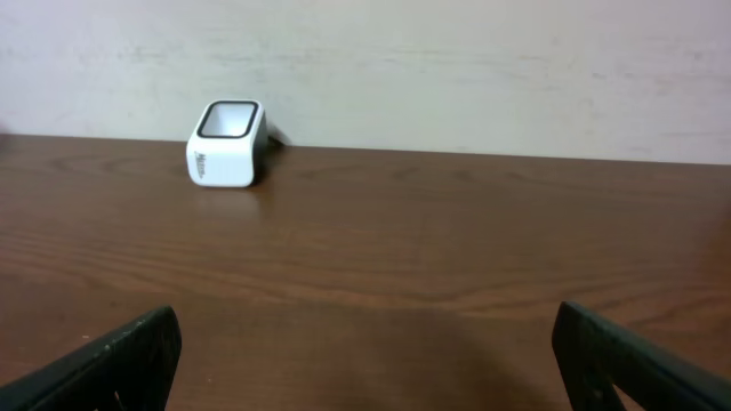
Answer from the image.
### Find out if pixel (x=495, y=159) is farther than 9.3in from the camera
Yes

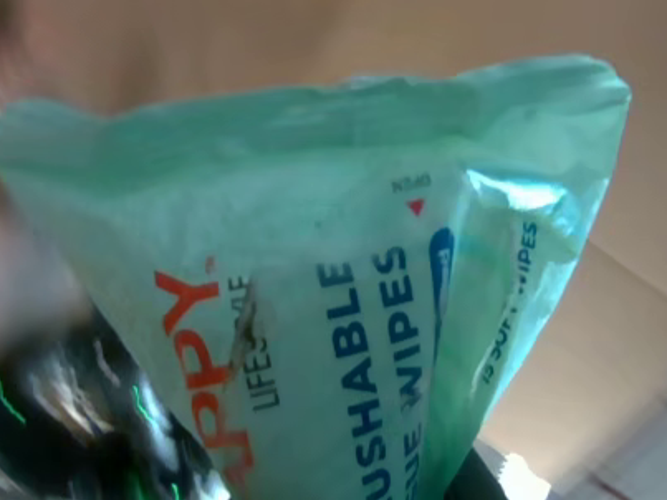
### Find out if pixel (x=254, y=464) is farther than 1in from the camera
Yes

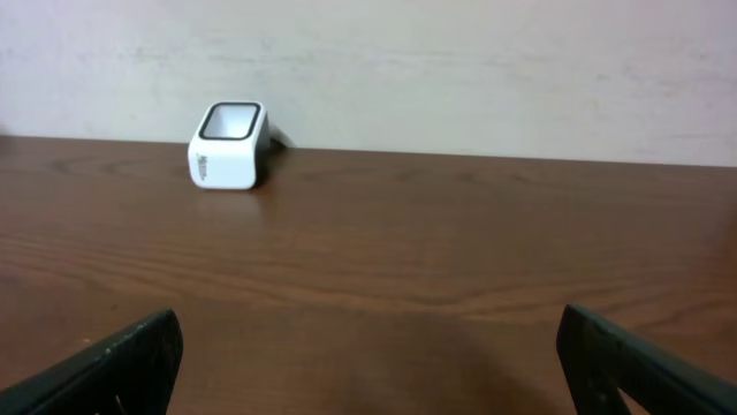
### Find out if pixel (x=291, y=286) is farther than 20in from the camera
No

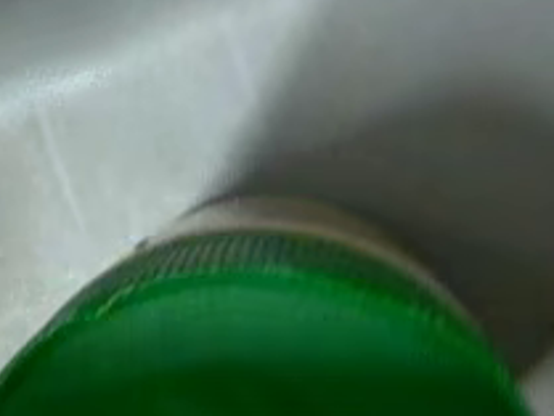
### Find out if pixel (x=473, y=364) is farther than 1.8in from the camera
Yes

